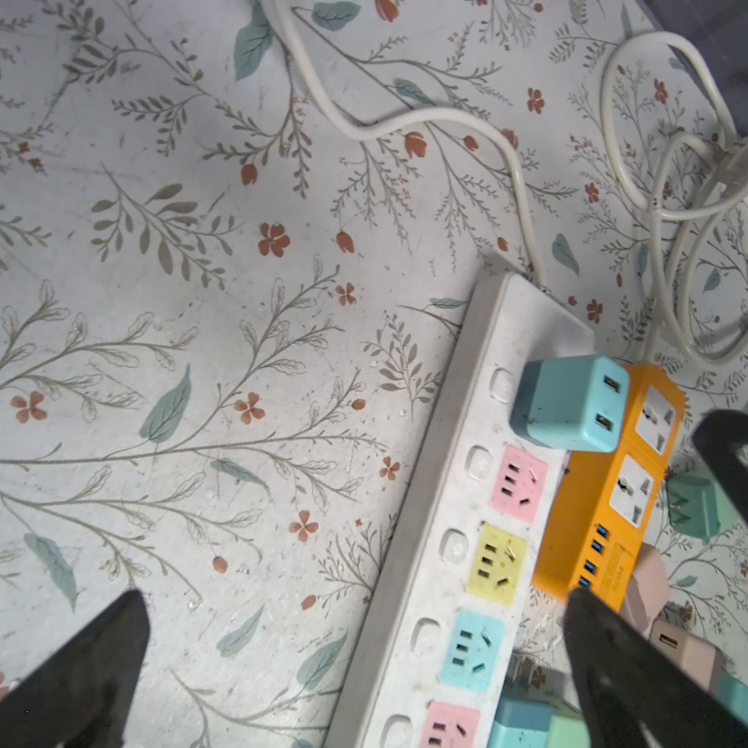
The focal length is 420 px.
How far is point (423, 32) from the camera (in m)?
0.251
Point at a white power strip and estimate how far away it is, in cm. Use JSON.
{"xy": [426, 674], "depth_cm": 20.5}
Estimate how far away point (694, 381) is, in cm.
35.5
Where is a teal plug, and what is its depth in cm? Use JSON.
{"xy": [572, 393], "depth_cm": 20.2}
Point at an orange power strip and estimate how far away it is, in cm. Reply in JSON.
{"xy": [609, 487], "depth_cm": 26.2}
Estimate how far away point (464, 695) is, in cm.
21.4
